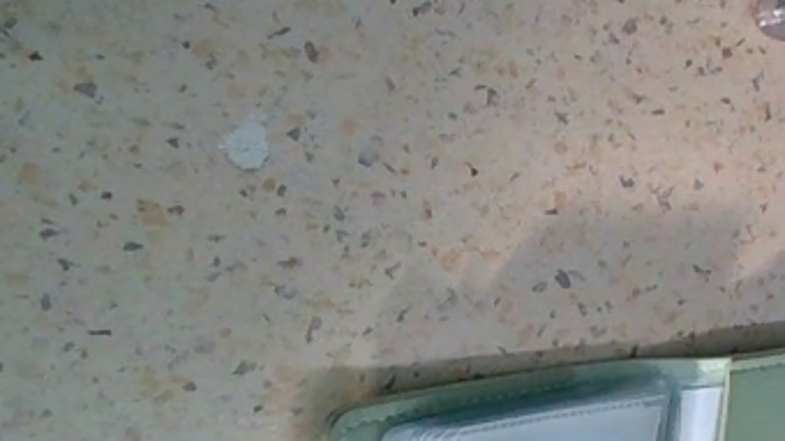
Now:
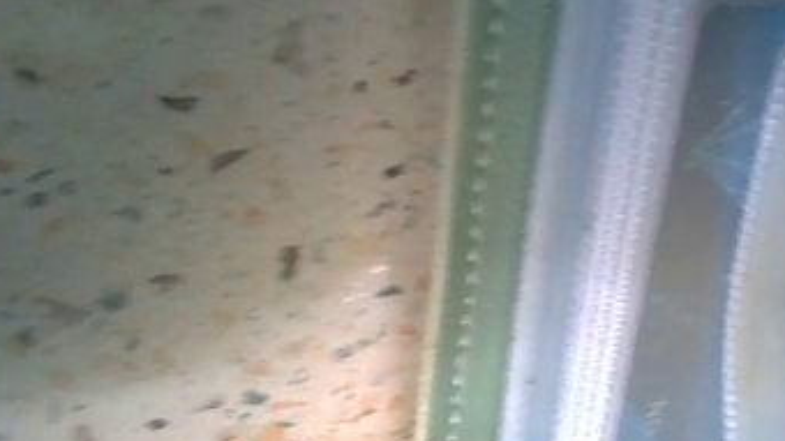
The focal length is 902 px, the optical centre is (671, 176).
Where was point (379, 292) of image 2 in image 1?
out of view
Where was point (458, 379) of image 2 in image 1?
out of view
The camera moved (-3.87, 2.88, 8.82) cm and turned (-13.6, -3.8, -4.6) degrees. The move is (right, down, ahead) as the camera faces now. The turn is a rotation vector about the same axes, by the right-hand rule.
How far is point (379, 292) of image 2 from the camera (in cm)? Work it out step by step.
Same point in image 1: out of view, so can't triangulate
Estimated depth ≈ 10.8 cm
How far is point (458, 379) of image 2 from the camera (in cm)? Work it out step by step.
Same point in image 1: out of view, so can't triangulate
Estimated depth ≈ 11.8 cm
